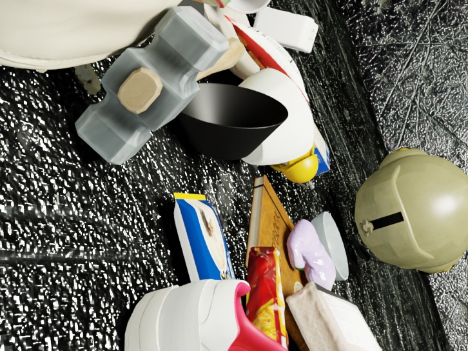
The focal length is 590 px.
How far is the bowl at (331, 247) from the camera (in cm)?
90.8
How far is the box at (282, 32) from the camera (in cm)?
101.6
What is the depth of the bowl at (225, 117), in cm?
61.1
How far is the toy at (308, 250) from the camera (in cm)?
76.5
